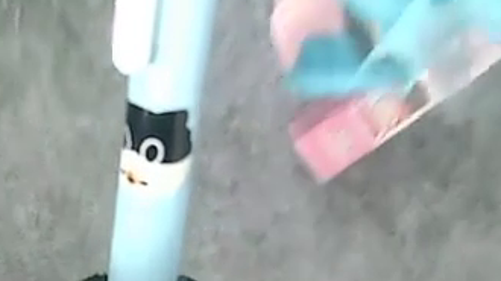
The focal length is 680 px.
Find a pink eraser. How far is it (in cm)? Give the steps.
Location: (333, 132)
Opposite edges: (299, 156), (368, 109)
Span in the image = √((368 − 299)² + (156 − 109)²) = 83 px
Actual span ≈ 2.2 cm
Distance from the camera = focal length × actual span / span in the image = 680 × 2.2 / 83 = 18.0 cm
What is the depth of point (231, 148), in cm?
20.8
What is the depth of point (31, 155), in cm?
21.1
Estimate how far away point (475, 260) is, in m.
0.223
